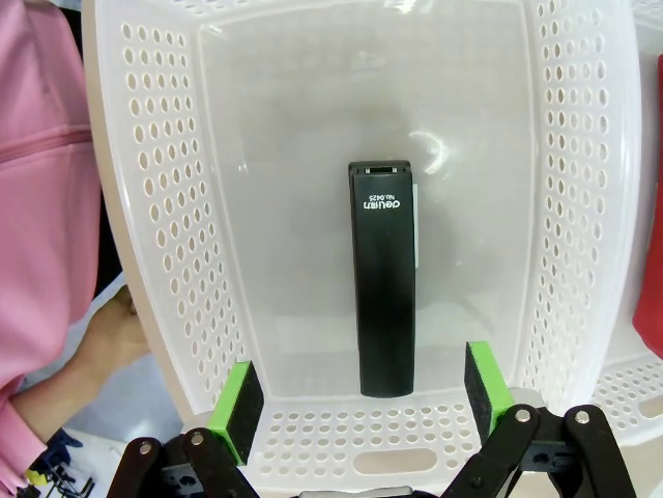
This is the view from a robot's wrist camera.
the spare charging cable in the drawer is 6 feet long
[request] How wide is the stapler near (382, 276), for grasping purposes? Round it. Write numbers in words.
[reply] one inch
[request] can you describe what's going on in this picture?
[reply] a gripper with green-edged black pads is reaching over a white plastic basket that holds a single black object with white lettering. someone in pink is off to the left, and part of a red item shows at the right edge.
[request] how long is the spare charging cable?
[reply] 6 feet
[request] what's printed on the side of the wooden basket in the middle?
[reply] the basket is plastic, not wooden
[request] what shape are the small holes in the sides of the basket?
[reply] they're small ovals.
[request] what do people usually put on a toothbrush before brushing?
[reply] toothpaste
